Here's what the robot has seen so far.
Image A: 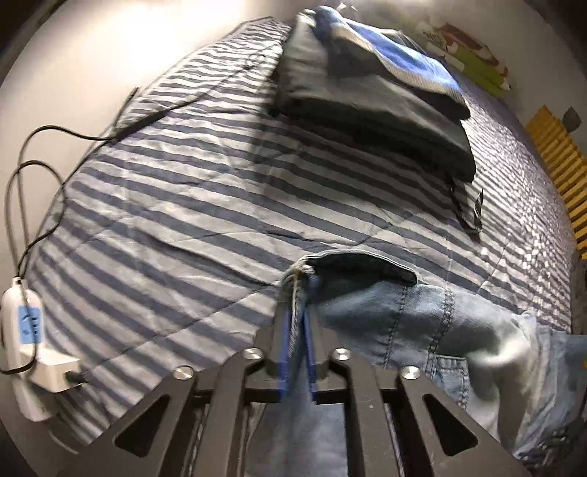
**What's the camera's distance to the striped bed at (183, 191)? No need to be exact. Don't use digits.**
Eighteen centimetres

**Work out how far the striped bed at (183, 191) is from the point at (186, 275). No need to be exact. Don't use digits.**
Eight centimetres

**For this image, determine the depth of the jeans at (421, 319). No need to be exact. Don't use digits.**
Twelve centimetres

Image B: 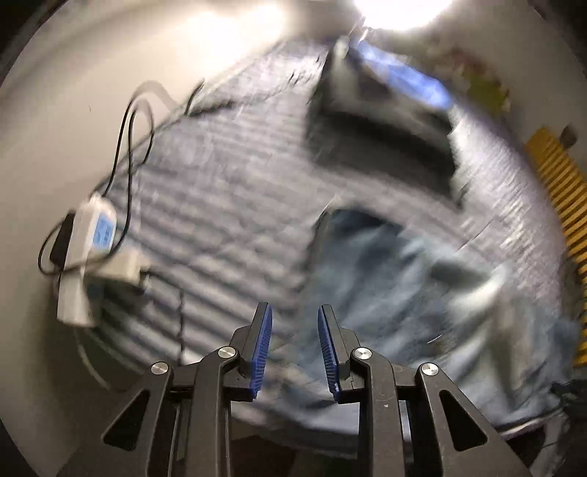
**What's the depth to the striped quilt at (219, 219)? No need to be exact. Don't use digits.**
Twenty-three centimetres

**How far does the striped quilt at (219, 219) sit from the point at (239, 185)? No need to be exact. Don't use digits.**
Five centimetres

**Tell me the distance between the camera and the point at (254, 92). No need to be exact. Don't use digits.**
Thirty-four centimetres

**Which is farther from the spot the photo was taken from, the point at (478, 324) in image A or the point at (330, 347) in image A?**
The point at (478, 324) in image A

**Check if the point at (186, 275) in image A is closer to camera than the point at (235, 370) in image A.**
No

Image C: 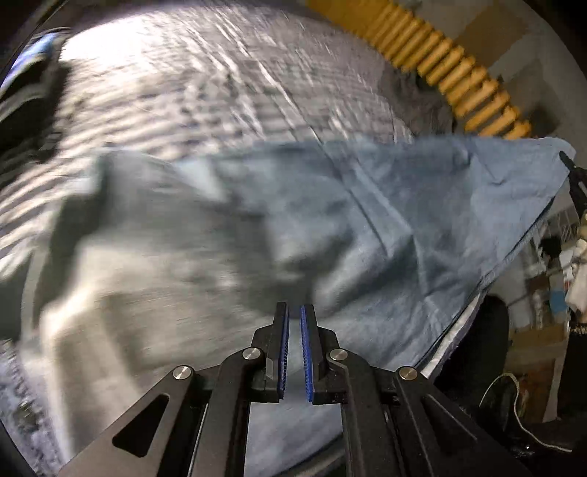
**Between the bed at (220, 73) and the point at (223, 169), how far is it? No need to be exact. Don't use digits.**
Eighteen centimetres

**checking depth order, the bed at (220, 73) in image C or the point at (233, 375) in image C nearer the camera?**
The point at (233, 375) in image C

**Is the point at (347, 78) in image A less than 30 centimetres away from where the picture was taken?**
Yes

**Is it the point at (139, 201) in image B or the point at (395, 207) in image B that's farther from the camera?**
The point at (395, 207) in image B

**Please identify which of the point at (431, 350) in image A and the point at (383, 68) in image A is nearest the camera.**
The point at (431, 350) in image A

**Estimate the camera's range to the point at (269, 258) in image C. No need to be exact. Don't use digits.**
Seventeen centimetres

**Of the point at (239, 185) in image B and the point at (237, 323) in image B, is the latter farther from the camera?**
No

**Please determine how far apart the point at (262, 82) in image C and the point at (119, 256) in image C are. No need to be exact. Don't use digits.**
Twenty-seven centimetres

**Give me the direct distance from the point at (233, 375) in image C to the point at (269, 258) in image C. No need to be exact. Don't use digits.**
Twelve centimetres

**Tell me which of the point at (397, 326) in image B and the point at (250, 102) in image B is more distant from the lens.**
The point at (250, 102) in image B

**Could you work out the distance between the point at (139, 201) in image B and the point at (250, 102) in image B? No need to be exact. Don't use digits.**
Twenty-five centimetres

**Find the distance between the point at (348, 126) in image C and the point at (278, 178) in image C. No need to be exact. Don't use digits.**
Sixteen centimetres

